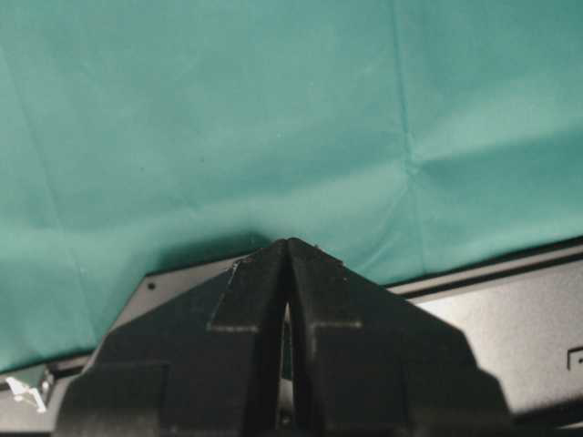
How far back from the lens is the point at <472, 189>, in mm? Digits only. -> 330
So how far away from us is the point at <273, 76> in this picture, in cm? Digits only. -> 29.5
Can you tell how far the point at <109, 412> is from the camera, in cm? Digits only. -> 7.4
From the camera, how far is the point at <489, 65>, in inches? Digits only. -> 11.9
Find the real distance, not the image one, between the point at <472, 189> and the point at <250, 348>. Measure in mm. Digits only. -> 269
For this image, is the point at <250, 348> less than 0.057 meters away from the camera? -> No
